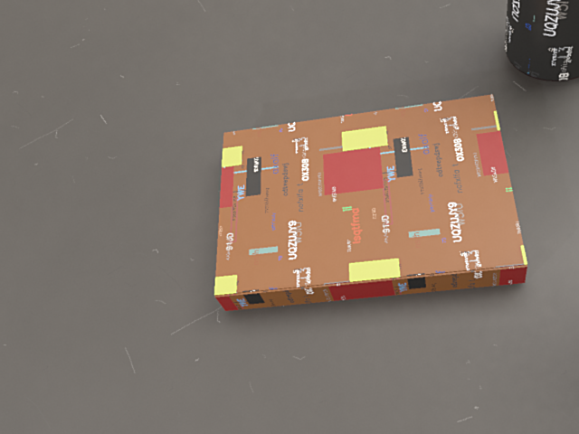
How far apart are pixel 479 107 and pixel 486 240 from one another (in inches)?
3.75

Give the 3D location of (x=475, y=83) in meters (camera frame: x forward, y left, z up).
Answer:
(0.475, -0.127, 0.091)

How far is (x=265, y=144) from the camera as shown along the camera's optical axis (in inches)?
18.10

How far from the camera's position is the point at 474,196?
0.406 meters

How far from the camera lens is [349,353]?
1.303 ft

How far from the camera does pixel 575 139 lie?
17.15 inches

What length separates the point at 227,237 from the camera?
429mm

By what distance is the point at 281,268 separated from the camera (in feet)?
1.344

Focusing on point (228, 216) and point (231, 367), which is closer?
point (231, 367)

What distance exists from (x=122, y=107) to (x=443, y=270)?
0.942ft

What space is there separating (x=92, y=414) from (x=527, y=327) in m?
0.256

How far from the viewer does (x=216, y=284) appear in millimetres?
414

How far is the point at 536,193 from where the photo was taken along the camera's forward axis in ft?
1.387

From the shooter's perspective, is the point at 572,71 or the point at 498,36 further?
the point at 498,36

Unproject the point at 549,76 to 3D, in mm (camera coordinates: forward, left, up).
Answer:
(454, -170, 92)

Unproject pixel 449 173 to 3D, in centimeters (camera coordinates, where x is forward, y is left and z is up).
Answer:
(41.8, -9.6, 2.6)

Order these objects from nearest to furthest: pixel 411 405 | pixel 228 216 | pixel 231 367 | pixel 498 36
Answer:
pixel 411 405 < pixel 231 367 < pixel 228 216 < pixel 498 36

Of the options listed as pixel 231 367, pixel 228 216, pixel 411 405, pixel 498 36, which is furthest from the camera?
pixel 498 36

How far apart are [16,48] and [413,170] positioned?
1.242ft

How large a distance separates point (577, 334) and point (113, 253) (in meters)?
0.292

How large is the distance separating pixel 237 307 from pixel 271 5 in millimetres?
264

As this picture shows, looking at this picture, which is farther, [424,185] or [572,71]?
[572,71]

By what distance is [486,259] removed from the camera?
384mm
